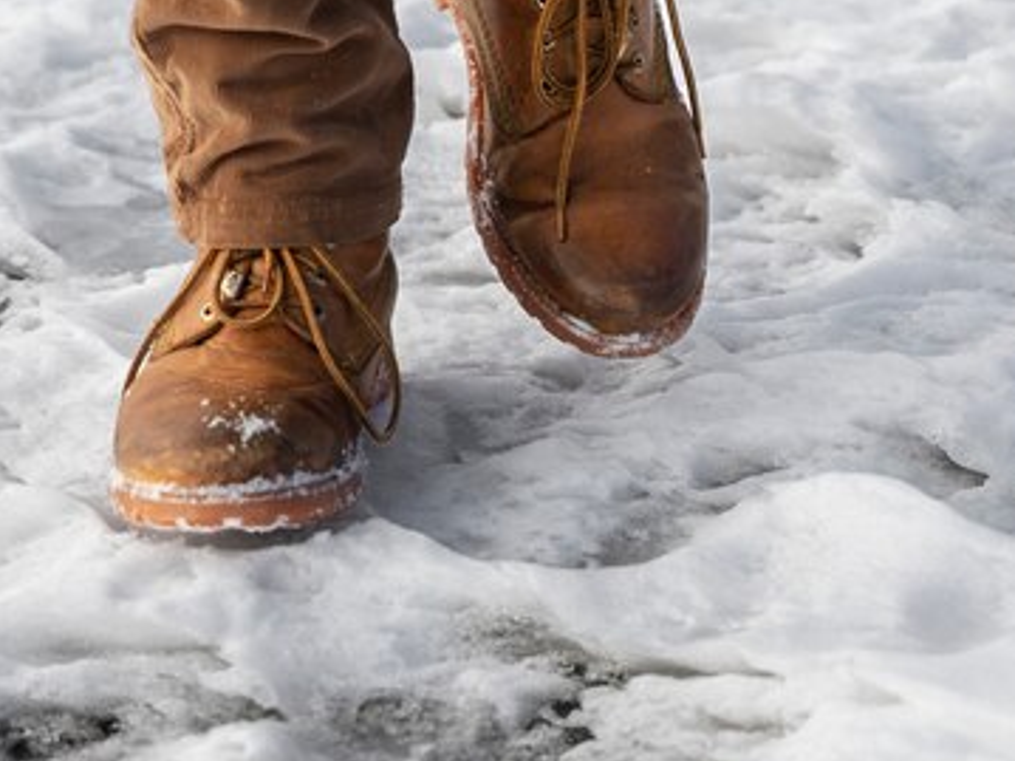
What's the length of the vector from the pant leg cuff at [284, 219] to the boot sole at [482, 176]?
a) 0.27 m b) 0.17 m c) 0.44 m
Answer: b
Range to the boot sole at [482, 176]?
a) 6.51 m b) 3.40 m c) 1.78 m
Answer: c
